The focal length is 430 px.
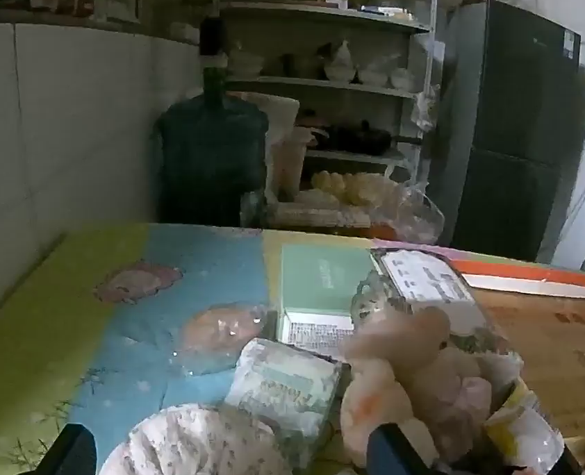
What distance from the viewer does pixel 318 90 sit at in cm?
211.2

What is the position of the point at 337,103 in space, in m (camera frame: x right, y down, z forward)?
(0.245, -0.703, 2.158)

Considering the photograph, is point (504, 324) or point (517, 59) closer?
point (504, 324)

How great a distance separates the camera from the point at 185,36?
1.314 m

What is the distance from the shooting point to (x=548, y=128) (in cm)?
181.6

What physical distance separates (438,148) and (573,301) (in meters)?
1.918

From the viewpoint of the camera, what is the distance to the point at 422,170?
7.455 ft

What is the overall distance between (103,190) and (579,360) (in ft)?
2.194

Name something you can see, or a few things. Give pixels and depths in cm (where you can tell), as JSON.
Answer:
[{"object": "beige plush toy", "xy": [404, 378], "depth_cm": 19.9}, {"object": "pastel cartoon cloth", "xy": [15, 385], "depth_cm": 23.3}, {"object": "water jug", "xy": [209, 163]}, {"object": "dark fridge", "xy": [508, 128], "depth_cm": 180.3}]

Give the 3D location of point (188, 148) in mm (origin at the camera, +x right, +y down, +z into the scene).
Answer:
(-236, -214, 967)

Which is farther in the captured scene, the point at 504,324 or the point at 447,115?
the point at 447,115

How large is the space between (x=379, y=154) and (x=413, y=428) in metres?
2.040

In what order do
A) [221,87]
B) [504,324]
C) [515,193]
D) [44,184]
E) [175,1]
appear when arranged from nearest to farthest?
[504,324] → [44,184] → [221,87] → [175,1] → [515,193]

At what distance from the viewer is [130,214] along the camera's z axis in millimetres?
794

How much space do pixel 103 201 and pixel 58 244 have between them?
0.576 feet

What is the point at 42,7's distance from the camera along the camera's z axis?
36.9cm

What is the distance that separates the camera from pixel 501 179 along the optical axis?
191.6cm

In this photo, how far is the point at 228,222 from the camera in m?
1.032
